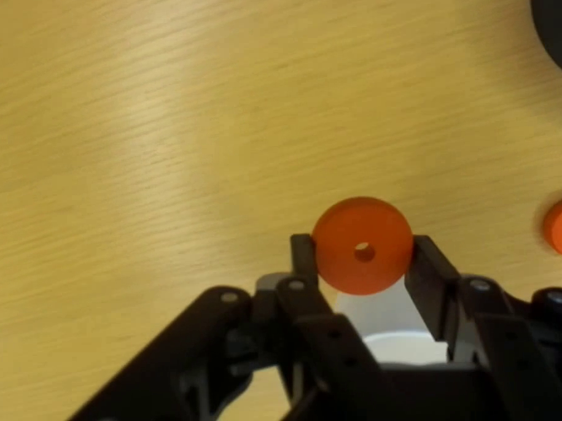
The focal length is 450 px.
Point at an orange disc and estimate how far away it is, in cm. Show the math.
Position in the image: (361, 235)
Endpoints: (356, 197), (371, 293)
Apparent size = sqrt((371 - 356)^2 + (293 - 197)^2) = 97 px
Real size ≈ 3.6 cm
Distance = focal length * real size / apparent size = 450 * 3.6 / 97 = 16.7 cm
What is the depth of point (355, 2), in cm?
24.6
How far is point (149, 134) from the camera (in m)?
0.29
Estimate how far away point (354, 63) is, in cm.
25.6
